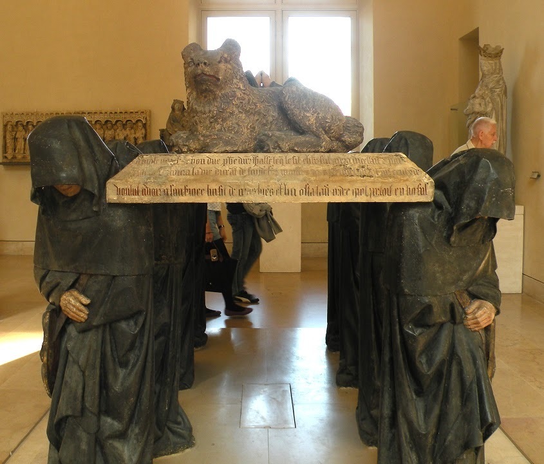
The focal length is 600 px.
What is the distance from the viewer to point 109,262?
106 inches

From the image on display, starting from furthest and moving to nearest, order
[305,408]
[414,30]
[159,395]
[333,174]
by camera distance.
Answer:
[414,30] > [305,408] > [159,395] > [333,174]

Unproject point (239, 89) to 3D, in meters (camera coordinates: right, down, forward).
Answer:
(-0.19, -0.81, 3.39)

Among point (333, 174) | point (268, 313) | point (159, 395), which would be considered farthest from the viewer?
point (268, 313)

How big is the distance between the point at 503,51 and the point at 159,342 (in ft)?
22.9

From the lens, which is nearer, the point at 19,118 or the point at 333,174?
the point at 333,174

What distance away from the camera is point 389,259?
2.75 m

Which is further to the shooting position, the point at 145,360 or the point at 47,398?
the point at 47,398

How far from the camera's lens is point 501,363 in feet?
15.7

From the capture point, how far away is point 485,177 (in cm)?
243

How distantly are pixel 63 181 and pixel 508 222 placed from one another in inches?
247

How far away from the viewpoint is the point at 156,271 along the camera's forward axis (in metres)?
3.38

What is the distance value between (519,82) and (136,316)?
265 inches

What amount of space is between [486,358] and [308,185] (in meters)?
1.18

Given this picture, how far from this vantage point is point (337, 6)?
10945 millimetres

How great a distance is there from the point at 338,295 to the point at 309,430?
156 cm

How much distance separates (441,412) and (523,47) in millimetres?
6325

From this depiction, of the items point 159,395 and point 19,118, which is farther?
point 19,118

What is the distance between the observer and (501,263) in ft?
24.3

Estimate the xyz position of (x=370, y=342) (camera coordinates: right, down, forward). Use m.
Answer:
(0.55, 0.62, 3.36)

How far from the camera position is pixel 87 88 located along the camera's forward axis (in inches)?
405

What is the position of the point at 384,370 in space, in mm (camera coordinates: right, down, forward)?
(528, 649, 2809)

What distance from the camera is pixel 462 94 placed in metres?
10.0
